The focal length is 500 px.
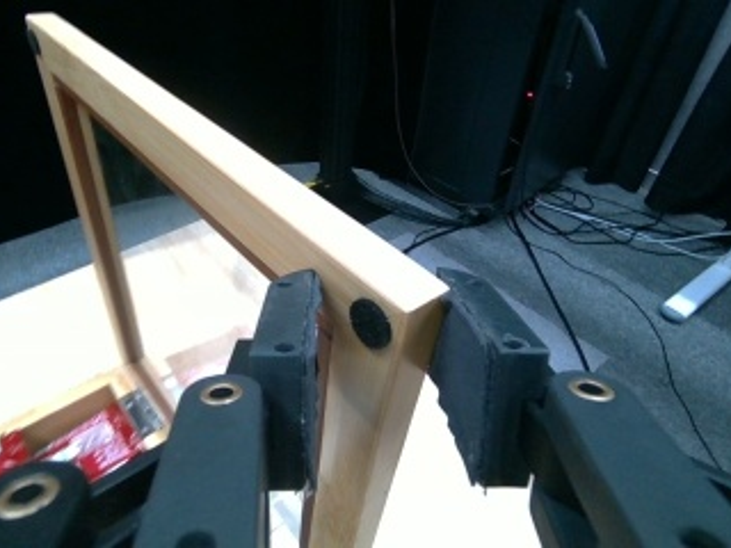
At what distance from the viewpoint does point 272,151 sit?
1693mm

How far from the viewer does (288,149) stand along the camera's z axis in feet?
5.685

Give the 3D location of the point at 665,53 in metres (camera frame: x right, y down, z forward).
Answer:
(1.008, -0.744, 1.732)

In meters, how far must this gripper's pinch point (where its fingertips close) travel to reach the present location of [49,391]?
0.406

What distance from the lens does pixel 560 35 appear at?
4.239 ft

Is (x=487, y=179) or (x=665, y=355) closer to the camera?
(x=665, y=355)

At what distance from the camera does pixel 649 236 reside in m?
1.803

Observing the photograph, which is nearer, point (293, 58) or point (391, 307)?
point (391, 307)

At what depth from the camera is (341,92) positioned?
1.486 metres

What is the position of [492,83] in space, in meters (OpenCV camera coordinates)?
(0.356, -0.540, 1.427)

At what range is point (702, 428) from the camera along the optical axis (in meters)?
1.223

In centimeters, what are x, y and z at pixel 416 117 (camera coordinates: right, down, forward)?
(16.3, -50.4, 161.1)

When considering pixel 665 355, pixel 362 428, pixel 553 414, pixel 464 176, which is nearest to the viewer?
pixel 553 414

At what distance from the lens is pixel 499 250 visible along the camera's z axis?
1680 mm

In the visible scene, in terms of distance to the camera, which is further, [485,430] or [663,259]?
[663,259]

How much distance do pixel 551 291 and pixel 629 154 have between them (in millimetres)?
800

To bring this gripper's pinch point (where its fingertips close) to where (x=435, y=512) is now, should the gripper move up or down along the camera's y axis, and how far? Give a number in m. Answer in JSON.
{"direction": "down", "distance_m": 0.165}

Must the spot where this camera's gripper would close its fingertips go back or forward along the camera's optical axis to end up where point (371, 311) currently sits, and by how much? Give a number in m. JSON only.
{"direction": "back", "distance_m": 0.024}

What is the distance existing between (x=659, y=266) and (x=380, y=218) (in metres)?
0.927

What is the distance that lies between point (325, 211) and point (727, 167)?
6.833 ft

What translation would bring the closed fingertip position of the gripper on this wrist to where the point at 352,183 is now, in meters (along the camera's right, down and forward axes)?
(-0.048, -0.322, 1.624)

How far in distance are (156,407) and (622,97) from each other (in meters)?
2.009

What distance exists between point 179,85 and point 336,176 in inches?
22.60

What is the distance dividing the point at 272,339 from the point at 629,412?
0.161 feet

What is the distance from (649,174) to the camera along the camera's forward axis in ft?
6.557

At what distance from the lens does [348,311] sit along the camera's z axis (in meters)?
0.094

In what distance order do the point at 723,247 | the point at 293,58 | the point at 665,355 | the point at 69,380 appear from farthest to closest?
the point at 723,247
the point at 293,58
the point at 665,355
the point at 69,380
